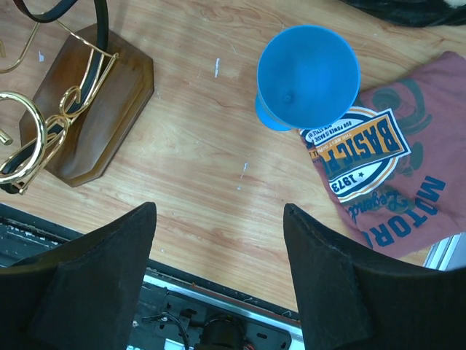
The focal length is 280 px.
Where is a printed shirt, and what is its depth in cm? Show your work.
Location: (390, 164)
Endpoints: (378, 87), (450, 235)
Span in the image = √((450 − 378)² + (235 − 87)²) = 165 px
True span ≈ 20.9 cm
Distance from the camera = focal length × true span / span in the image = 280 × 20.9 / 165 = 35.5 cm
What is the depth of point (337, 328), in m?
0.077
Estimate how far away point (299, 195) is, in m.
0.405
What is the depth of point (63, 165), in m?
0.402
